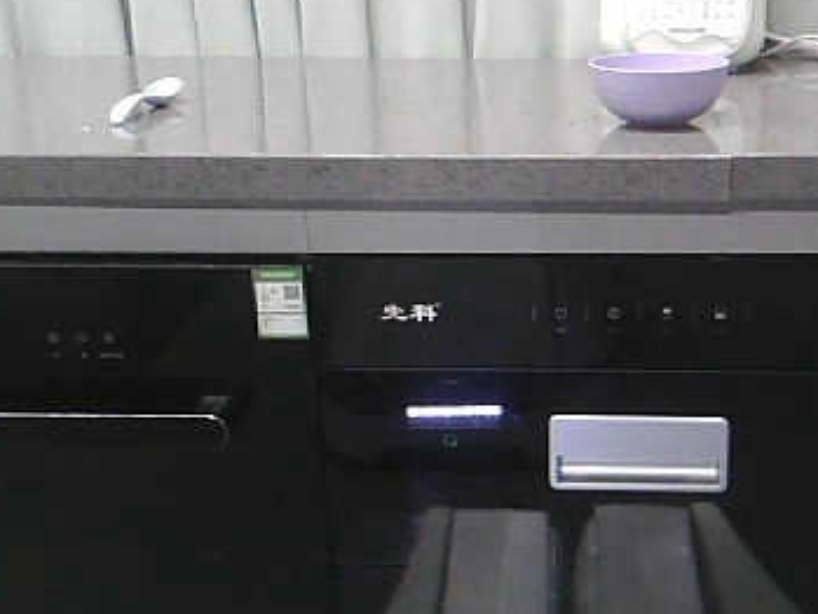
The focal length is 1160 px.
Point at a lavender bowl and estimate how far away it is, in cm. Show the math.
Location: (650, 87)
Opposite edges: (596, 90), (720, 90)
Size in the image = 720 − 596 = 124 px
True size ≈ 11.4 cm
Depth = focal length × true size / size in the image = 1160 × 11.4 / 124 = 106.6 cm
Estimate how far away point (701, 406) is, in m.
1.060
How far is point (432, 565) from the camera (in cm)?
9.8
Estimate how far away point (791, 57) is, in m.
1.538
